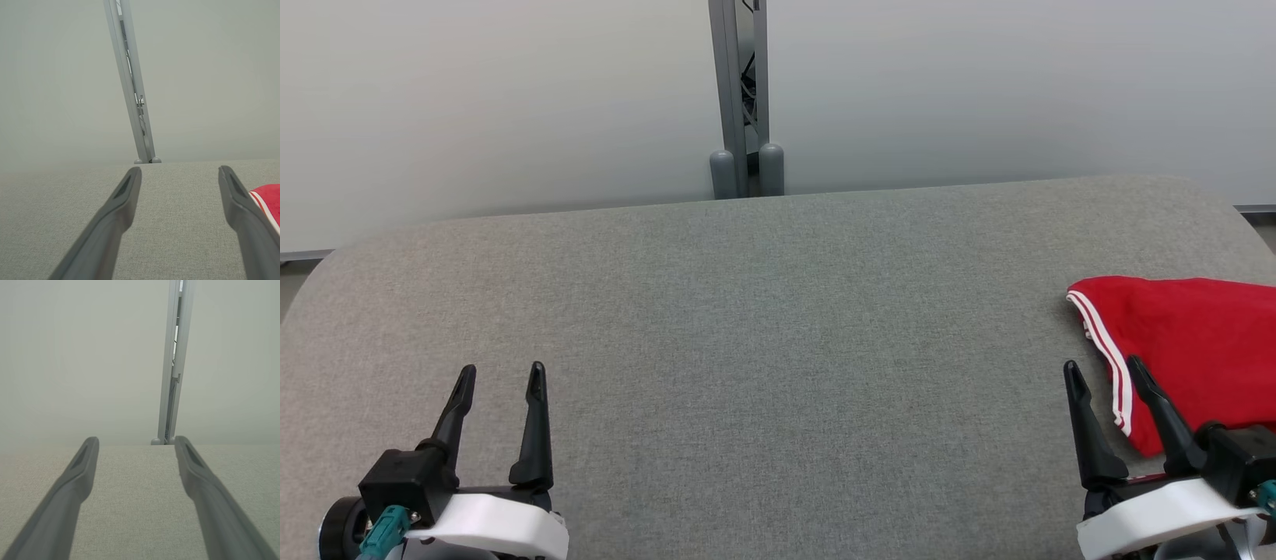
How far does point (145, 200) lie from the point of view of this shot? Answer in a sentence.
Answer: I'd say 361 mm.
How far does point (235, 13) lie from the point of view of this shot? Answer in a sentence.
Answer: I'd say 552 mm.
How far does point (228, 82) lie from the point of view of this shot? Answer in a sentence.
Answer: I'd say 631 mm.
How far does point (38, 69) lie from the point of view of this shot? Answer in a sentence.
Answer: I'd say 813 mm.
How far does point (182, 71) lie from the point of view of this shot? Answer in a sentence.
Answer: I'd say 666 mm.
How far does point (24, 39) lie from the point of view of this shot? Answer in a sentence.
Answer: I'd say 779 mm.
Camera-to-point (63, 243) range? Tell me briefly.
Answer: About 305 mm from the camera.
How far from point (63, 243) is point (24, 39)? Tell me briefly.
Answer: Roughly 755 mm.
